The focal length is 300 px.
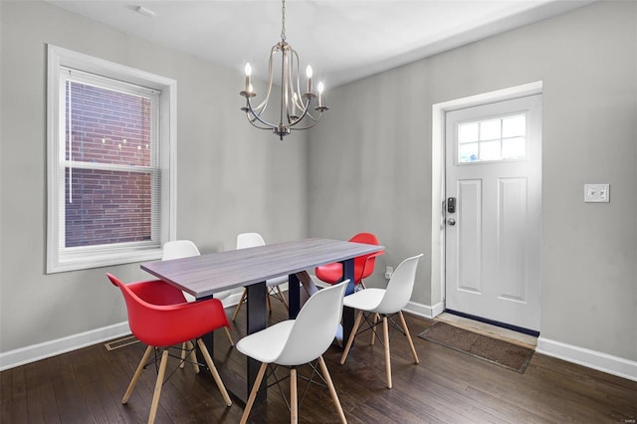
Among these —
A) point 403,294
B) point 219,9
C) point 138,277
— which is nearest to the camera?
point 403,294

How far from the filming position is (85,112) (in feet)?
8.66

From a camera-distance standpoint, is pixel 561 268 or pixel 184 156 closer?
pixel 561 268

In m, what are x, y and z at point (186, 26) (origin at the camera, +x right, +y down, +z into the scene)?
(-1.12, -1.57, 2.56)

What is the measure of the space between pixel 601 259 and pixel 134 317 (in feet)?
9.82

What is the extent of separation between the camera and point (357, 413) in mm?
1677

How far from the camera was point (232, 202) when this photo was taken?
3.44 m

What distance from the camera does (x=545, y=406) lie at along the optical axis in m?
1.74

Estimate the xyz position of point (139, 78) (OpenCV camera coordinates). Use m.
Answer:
(-1.64, -1.23, 2.77)

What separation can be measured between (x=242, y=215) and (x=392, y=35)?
2.39m

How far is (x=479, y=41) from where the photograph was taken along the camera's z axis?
8.80ft

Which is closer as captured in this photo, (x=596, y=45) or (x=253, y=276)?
(x=253, y=276)

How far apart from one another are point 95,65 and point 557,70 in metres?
3.68

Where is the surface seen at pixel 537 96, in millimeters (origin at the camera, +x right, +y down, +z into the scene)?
(1846, -975, 2543)

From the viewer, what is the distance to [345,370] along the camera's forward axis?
6.85 feet

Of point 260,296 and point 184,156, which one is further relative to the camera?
point 184,156

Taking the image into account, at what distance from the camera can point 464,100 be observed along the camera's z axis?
2818mm

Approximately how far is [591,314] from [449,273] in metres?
1.15

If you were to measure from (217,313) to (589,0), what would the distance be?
3.20m

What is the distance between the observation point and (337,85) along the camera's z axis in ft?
12.4

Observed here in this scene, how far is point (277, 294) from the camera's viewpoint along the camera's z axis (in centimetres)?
375

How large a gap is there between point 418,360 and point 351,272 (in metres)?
0.79

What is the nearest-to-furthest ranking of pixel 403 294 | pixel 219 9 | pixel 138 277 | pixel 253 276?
1. pixel 253 276
2. pixel 403 294
3. pixel 219 9
4. pixel 138 277
